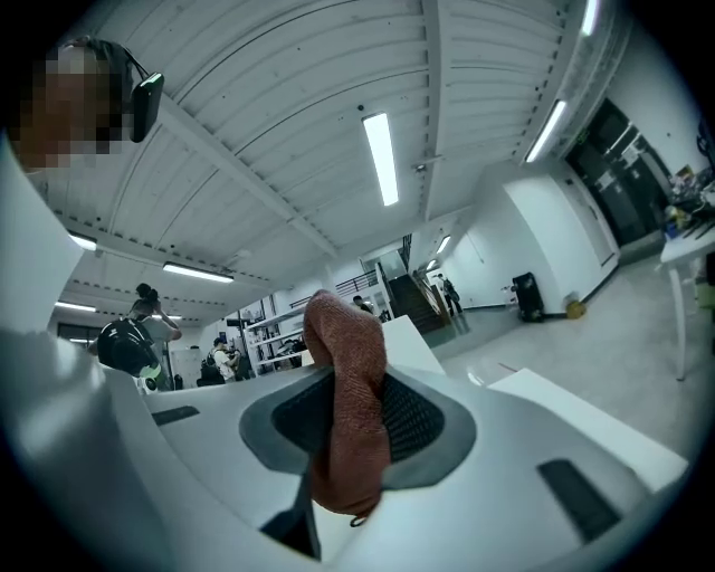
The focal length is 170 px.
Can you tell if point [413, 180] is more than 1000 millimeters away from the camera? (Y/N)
Y.
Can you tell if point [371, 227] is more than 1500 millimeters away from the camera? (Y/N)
Y.
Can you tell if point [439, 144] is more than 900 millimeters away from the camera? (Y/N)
Y.
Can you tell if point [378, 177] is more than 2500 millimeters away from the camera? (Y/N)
N.
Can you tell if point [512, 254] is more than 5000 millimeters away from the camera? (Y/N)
N.
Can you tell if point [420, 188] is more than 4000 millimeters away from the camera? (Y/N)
N.
